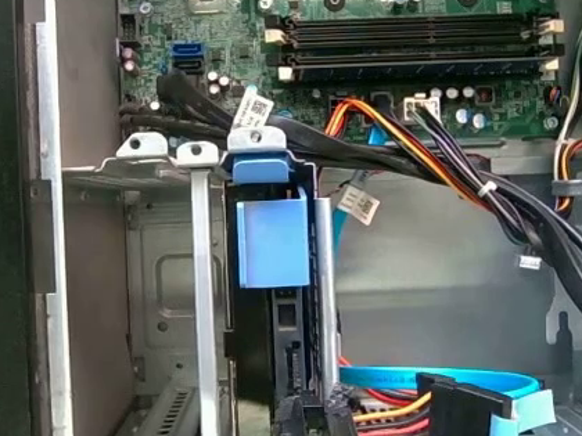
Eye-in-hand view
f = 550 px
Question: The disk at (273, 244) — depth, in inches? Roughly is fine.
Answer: ~6 in

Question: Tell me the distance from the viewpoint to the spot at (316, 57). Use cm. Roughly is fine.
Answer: ~29 cm

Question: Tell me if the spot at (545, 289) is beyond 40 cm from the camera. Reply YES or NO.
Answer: NO

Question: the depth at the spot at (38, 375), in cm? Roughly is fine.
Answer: ~15 cm

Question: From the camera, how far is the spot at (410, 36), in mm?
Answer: ~298 mm

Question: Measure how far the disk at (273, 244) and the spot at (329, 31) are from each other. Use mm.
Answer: ~173 mm

